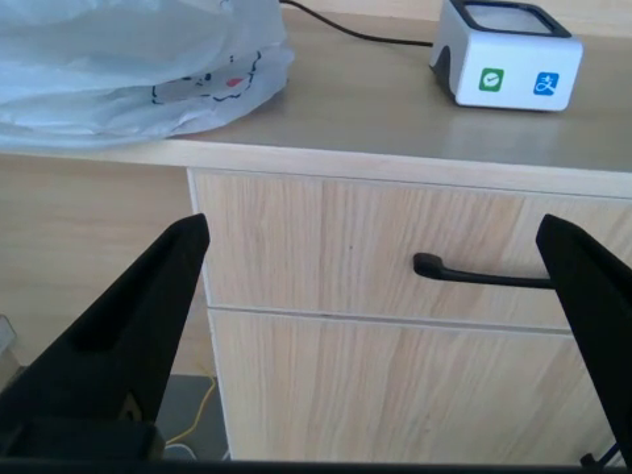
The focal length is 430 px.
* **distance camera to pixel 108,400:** 7.5 centimeters
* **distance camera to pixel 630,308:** 8.6 centimeters
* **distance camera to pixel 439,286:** 32.5 centimeters
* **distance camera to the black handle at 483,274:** 30.2 centimeters
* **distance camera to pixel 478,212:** 28.4 centimeters
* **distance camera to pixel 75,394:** 7.2 centimeters
